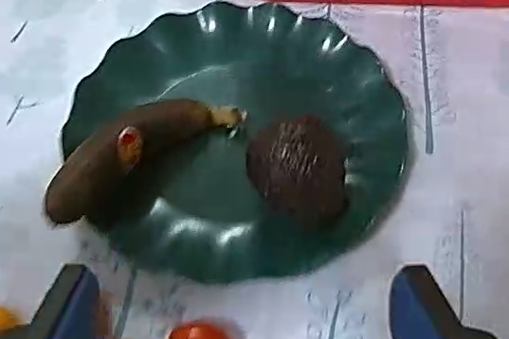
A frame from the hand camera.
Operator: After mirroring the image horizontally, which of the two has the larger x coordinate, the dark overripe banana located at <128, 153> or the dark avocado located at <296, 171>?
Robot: the dark overripe banana
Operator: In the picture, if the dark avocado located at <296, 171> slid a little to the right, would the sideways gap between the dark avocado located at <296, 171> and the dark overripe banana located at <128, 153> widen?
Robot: yes
